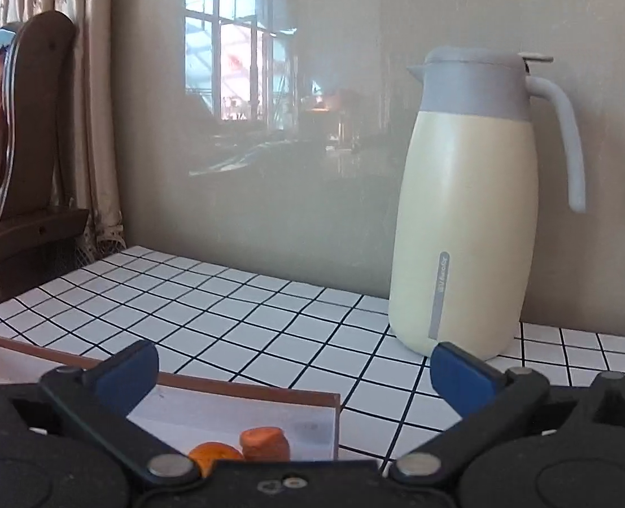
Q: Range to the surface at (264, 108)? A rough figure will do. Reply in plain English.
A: The surface at (264, 108) is at a depth of 0.52 m.
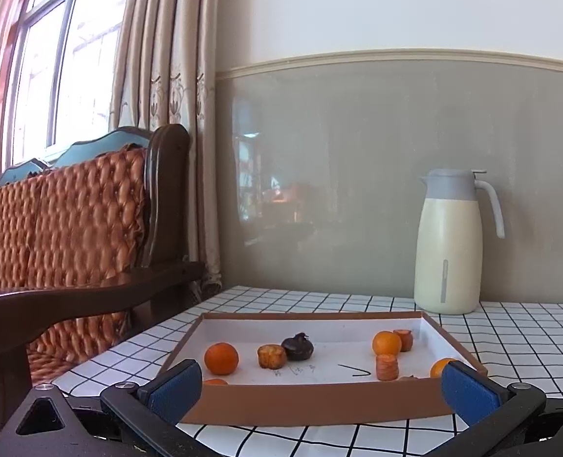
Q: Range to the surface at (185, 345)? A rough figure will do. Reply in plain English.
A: The surface at (185, 345) is at a depth of 0.42 m.
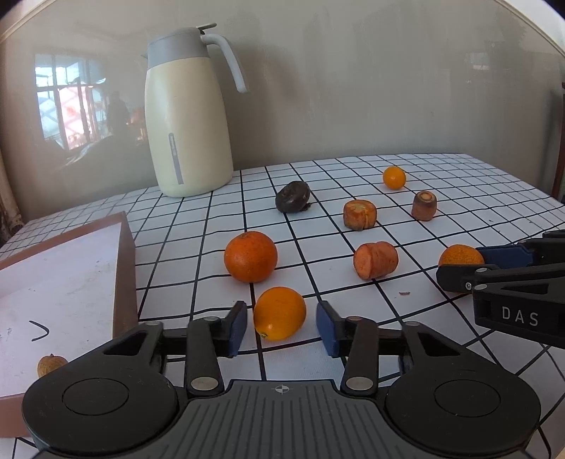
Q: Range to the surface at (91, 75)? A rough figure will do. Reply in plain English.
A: The surface at (91, 75) is at a depth of 0.35 m.
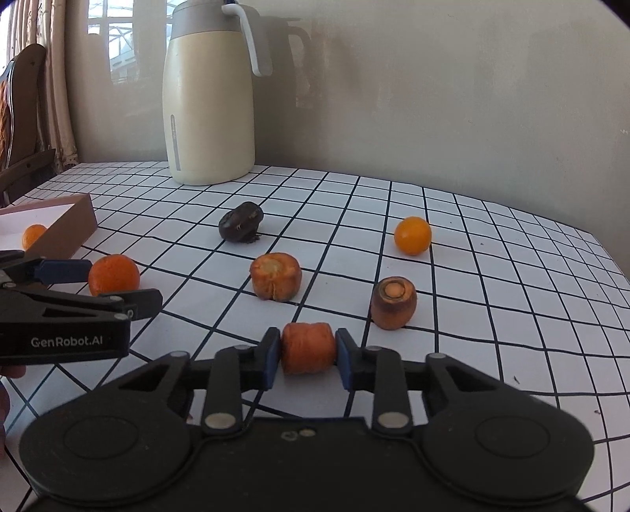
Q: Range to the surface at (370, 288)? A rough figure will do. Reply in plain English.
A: The surface at (370, 288) is at a depth of 0.22 m.
